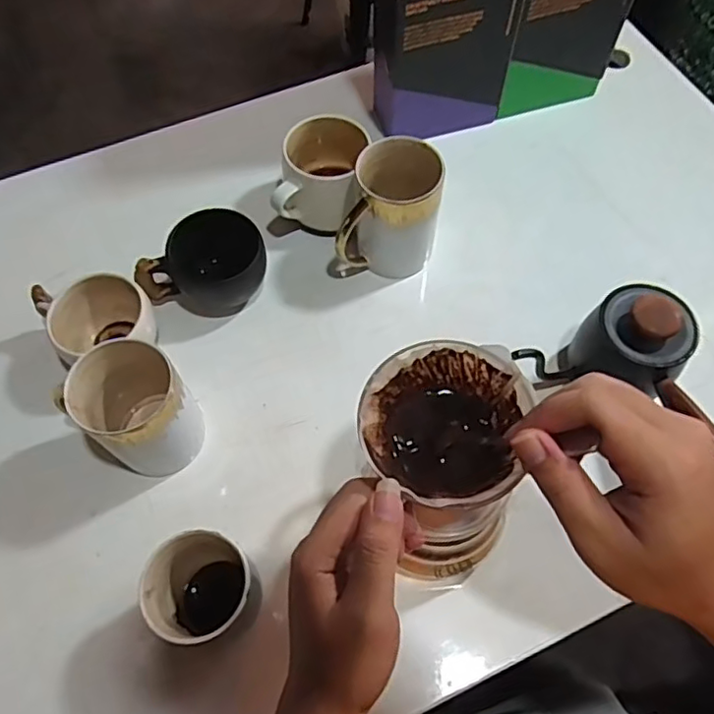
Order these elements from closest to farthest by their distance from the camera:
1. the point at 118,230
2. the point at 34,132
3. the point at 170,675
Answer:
the point at 170,675
the point at 118,230
the point at 34,132

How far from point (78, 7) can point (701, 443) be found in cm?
265.0

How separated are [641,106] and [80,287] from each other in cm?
59.2

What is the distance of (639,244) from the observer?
1.935ft

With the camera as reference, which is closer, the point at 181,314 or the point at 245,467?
the point at 245,467

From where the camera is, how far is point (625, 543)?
0.254 metres

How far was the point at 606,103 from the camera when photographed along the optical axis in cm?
65.2

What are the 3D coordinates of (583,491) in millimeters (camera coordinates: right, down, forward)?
(96, 57, 257)

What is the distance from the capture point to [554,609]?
430mm

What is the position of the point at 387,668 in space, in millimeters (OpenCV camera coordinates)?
(15, 151, 296)

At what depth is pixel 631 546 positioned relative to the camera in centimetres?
25.4

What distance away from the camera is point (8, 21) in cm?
215.8

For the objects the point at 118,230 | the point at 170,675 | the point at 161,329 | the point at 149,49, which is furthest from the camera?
the point at 149,49

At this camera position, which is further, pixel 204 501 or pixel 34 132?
pixel 34 132

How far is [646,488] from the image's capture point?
24.7 centimetres

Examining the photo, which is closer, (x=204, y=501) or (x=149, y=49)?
(x=204, y=501)

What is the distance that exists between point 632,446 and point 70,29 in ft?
8.451

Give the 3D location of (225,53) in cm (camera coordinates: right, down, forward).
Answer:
(-42.0, -97.0, 194.5)

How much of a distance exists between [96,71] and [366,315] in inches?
77.47

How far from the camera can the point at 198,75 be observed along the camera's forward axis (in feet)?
6.273

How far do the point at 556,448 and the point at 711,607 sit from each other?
9.4cm

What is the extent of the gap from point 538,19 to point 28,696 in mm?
677

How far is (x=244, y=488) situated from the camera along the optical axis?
1.566ft
